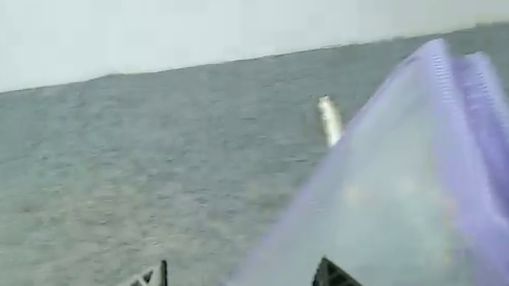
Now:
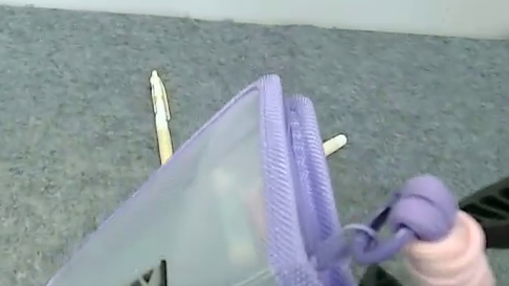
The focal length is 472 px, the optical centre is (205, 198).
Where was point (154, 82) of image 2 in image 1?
[325, 106]
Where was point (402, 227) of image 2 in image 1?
moved
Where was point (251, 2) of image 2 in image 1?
[419, 15]
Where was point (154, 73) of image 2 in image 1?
[322, 99]
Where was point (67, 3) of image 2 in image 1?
[236, 56]
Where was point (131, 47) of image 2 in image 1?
[298, 81]
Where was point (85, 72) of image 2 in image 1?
[256, 110]
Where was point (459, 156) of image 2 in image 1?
out of view
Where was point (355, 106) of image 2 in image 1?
out of view
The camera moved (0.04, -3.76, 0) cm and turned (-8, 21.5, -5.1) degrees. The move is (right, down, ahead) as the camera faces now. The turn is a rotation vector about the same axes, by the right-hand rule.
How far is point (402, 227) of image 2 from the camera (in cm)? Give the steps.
Same point in image 1: it moved, so can't triangulate
Depth by eye: about 9.7 cm
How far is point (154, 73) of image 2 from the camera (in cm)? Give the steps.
Same point in image 1: (322, 99)
Lens distortion: small
With the camera's turn undone = (322, 99) rotated by (8, -21.5, 5.1) degrees = (155, 34)
Disparity in y = 34 - 73 = -39 px
Pixels from centre = 34 - 198 = -164 px
Depth = (focal length * move down - pixels from centre * move ahead) / disparity = (472 * (-3.76) - (-164) * 0) / (-39) = (-1774.72 - 0) / (-39) = -1774.72 / (-39) = 45.5 cm
